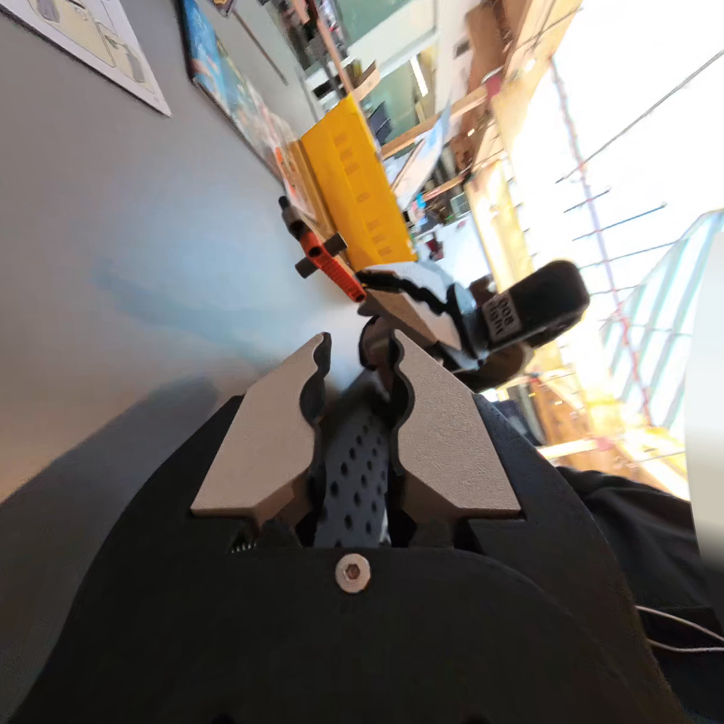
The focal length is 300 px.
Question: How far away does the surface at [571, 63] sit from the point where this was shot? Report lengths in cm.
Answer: 458.7 centimetres

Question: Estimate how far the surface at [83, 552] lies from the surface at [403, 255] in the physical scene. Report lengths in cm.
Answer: 49.8 centimetres

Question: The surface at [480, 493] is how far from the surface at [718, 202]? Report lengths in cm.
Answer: 608.8 centimetres

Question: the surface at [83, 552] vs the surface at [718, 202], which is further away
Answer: the surface at [718, 202]

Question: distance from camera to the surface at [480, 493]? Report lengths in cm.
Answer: 6.6 centimetres

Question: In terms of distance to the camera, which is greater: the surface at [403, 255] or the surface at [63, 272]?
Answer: the surface at [403, 255]

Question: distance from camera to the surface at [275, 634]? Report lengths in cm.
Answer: 4.4 centimetres

